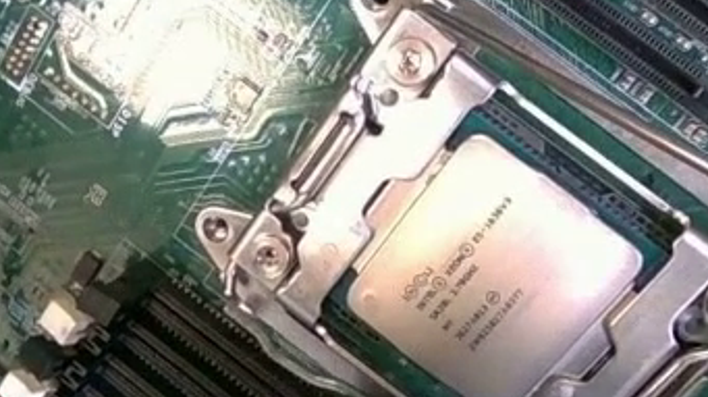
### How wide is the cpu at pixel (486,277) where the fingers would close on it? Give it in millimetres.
That'd be about 38 mm.

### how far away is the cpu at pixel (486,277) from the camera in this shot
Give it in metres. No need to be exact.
Around 0.15 m.

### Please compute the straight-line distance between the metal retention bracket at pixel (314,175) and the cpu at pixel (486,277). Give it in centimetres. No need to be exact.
The distance is about 4 cm.

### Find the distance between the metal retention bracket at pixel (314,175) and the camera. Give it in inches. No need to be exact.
It's 6 in away.

